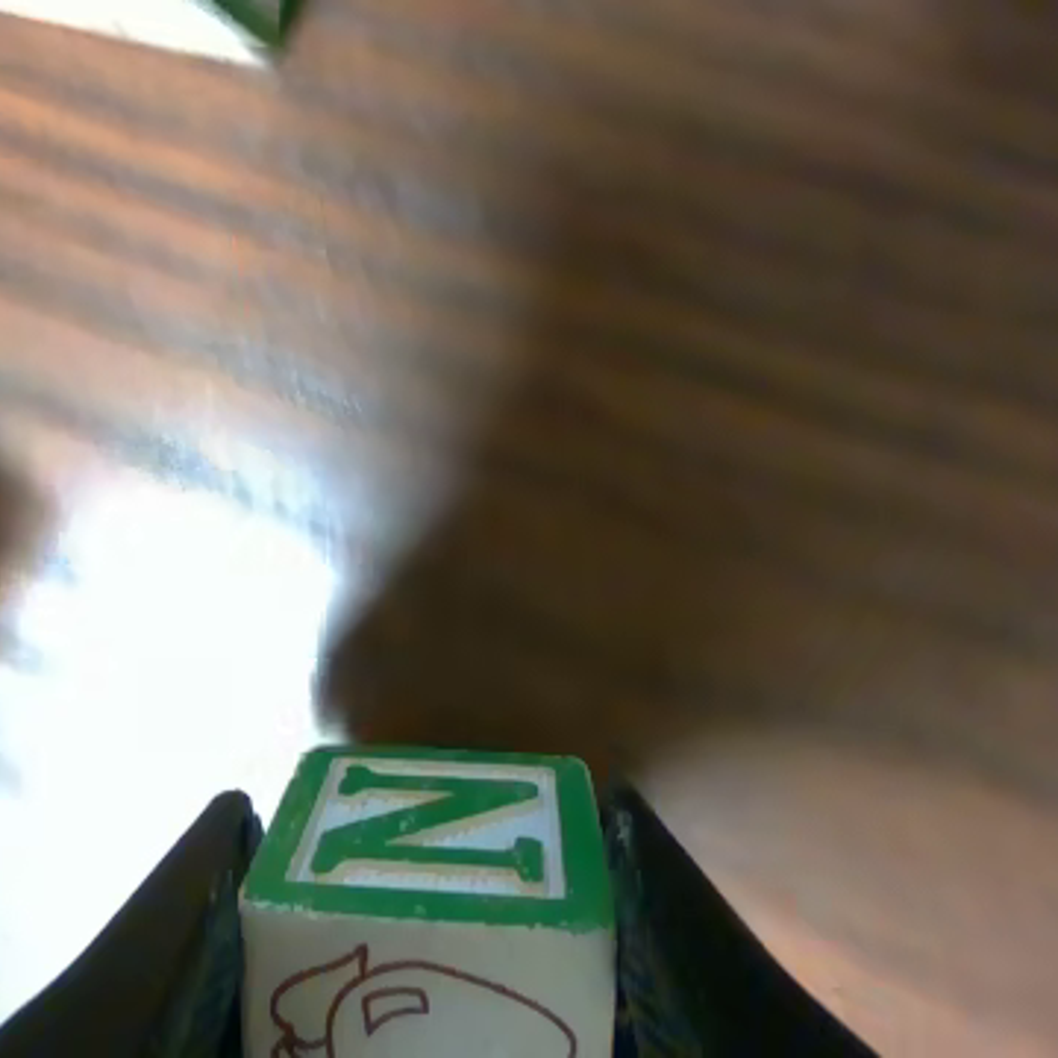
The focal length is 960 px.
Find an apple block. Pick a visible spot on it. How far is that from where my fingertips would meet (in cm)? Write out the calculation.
Where the fingertips would meet: at (409, 875), depth ~ 9.5 cm
Apple block: at (424, 906), depth ~ 7.4 cm
Ahead = object depth - fingertip depth = 7.4 - 9.5 = -2.1 cm
Right of the fingertips ~ 0.1 cm
Down from the fingertips ~ -0.5 cm
Distance = sqrt(ahead**2 + right**2 + down**2) = sqrt((-2.1)**2 + 0.1**2 + (-0.5)**2) = 2.2 cm
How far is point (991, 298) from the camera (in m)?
0.089
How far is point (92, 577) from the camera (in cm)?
10.8
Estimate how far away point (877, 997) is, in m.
0.108
